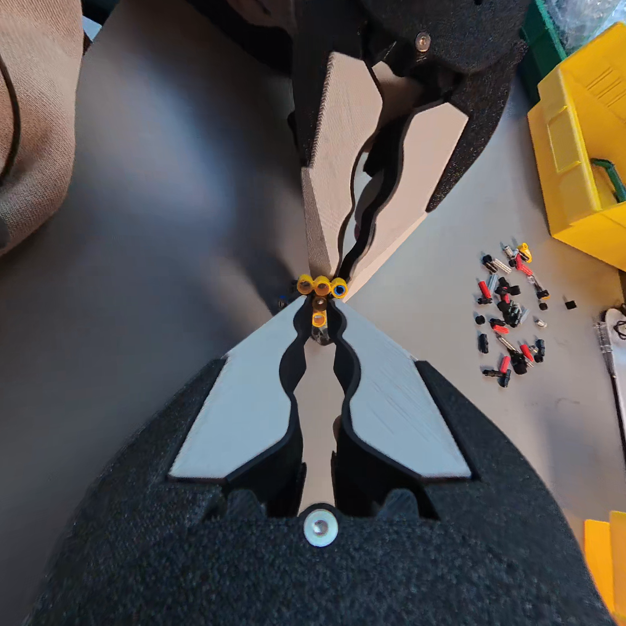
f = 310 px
### Give me the depth of pixel (8, 282). Measure in millimetres. Answer in a sentence.
The depth is 134 millimetres.

### What's the extra depth of pixel (522, 191) beyond pixel (392, 42) in millimetres? Answer in a sentence.
Pixel (522, 191) is 226 millimetres farther back.

### does pixel (149, 203) sit further than 400 millimetres away from the lens
Return a boolean.
false

